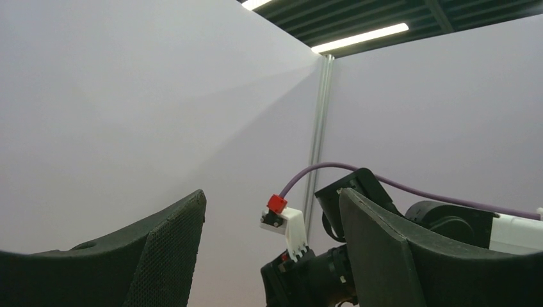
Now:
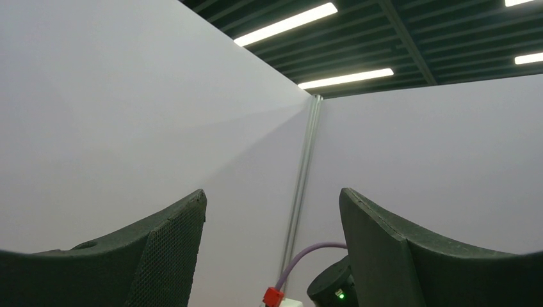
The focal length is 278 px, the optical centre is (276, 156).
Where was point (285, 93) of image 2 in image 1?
[295, 54]
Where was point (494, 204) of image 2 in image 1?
[524, 157]
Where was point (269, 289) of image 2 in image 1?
moved
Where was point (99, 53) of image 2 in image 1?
[97, 21]
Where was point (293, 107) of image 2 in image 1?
[304, 68]
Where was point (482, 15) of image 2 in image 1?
out of view
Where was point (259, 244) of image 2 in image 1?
hidden
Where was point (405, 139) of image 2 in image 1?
[425, 94]
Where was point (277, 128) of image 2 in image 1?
[289, 91]
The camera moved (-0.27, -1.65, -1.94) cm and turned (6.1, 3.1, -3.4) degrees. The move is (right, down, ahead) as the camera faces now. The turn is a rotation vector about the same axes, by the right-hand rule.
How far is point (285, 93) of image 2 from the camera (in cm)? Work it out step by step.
Same point in image 1: (295, 54)
Lens distortion: small
Corrected for the turn = (295, 54) rotated by (-6.1, -3.1, 3.4) degrees = (285, 87)
Shift in y = 87 − 93 = -6 px, too small to triangulate
Depth ≈ 97.4 cm
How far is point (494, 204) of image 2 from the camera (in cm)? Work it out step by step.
Same point in image 1: (524, 157)
Lens distortion: small
Corrected for the turn = (524, 157) rotated by (-6.1, -3.1, 3.4) degrees = (499, 200)
Shift in x = 499 − 494 = 5 px, too small to triangulate
Depth ≈ 67.0 cm
